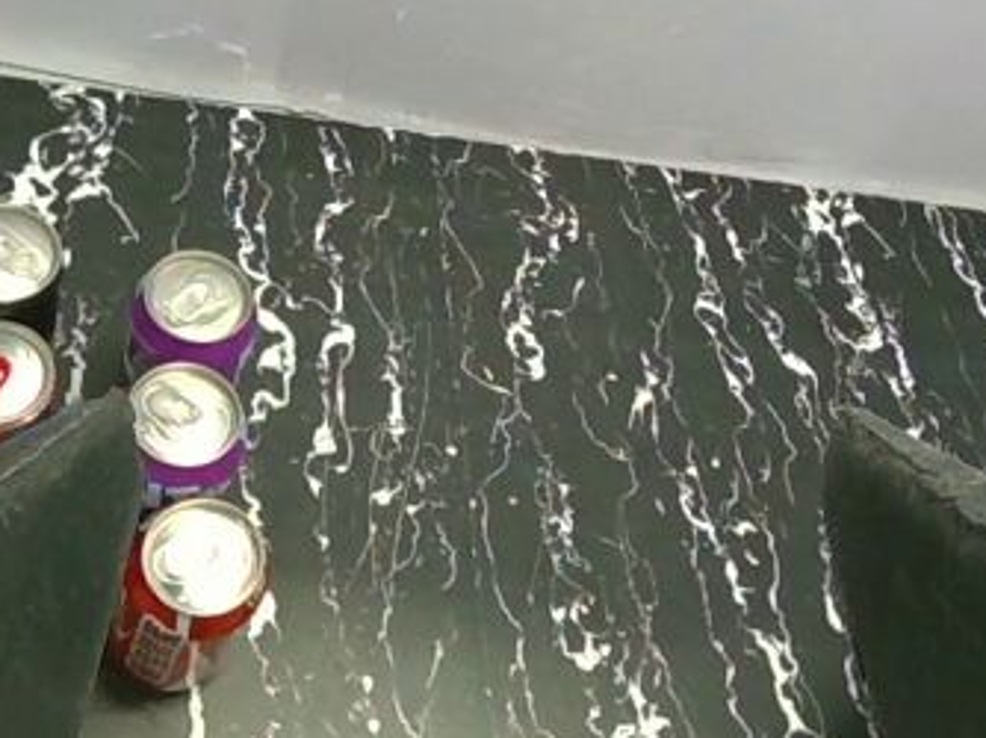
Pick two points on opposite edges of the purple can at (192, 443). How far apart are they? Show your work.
Actual span ≈ 6.2 cm
Opposite edges: (181, 365), (199, 493)
Apparent span = √((199 - 181)² + (493 - 365)²) = 129 px
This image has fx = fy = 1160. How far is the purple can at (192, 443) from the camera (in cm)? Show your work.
Depth = focal length × actual span / apparent span = 1160 × 6.2 / 129 = 55.8 cm
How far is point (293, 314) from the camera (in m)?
0.73
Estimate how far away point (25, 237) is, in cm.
53.2
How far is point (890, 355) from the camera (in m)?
0.90
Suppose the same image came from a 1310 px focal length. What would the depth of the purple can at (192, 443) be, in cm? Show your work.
Depth = focal length × actual span / apparent span = 1310 × 6.2 / 129 = 63.0 cm
